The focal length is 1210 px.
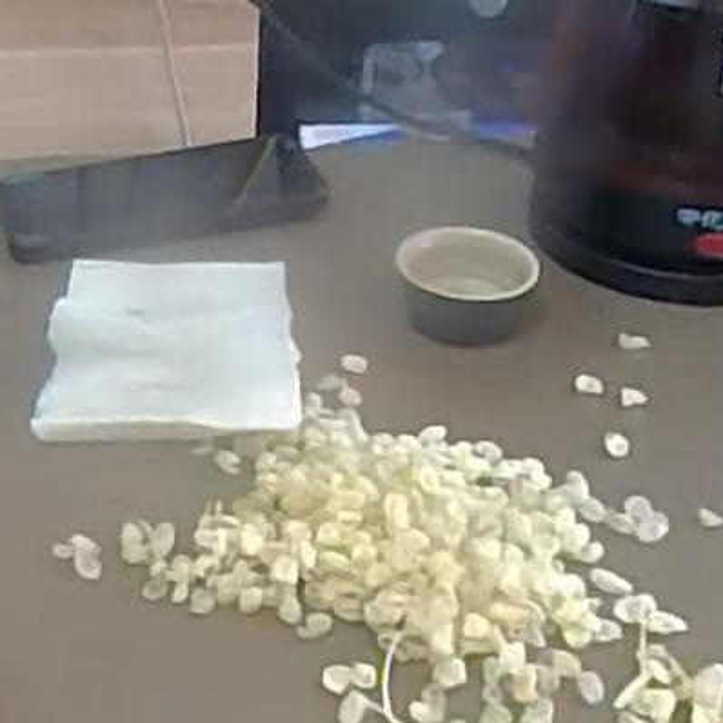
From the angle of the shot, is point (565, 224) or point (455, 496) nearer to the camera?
point (455, 496)

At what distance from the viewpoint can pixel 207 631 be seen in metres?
0.400

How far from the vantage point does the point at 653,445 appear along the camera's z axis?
49.4 centimetres

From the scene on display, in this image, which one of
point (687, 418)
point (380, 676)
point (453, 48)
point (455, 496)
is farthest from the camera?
point (453, 48)

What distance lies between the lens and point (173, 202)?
619 millimetres

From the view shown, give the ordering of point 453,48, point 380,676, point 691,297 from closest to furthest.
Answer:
point 380,676, point 691,297, point 453,48

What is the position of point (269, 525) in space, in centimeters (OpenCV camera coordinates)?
(-3.3, 5.6, 42.7)

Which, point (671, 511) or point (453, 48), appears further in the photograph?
point (453, 48)

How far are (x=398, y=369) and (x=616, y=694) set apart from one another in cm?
17.2

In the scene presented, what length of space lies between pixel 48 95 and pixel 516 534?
0.737m

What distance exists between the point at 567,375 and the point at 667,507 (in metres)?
0.079

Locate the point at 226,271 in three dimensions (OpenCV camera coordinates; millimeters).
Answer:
(-64, -42, 570)

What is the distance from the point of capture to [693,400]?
1.700ft

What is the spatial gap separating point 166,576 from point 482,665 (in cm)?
10.4

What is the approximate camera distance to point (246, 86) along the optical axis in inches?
41.45

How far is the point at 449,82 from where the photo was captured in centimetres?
119.2

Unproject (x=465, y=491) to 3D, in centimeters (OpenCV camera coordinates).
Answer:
(3.5, 4.4, 44.8)

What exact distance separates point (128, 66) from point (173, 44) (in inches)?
1.79

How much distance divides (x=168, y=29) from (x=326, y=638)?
0.720 m

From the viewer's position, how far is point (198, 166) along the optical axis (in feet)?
2.126

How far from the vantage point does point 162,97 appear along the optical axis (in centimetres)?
104.7

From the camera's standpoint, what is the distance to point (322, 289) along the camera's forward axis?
0.562m

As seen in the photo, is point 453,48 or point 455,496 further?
point 453,48
